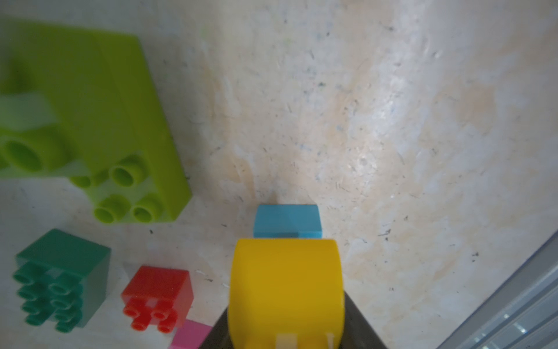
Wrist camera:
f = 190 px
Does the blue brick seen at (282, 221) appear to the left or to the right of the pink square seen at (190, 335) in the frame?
Right.
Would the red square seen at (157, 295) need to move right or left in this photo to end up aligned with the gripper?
Right.
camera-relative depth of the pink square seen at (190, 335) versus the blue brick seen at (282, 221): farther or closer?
Farther.
